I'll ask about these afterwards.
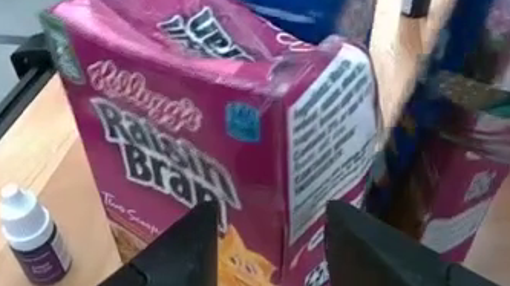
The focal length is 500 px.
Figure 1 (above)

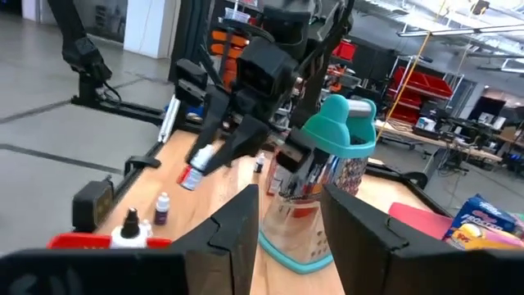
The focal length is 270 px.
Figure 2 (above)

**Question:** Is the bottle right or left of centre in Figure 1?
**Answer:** left

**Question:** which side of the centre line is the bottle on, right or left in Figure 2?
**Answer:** left

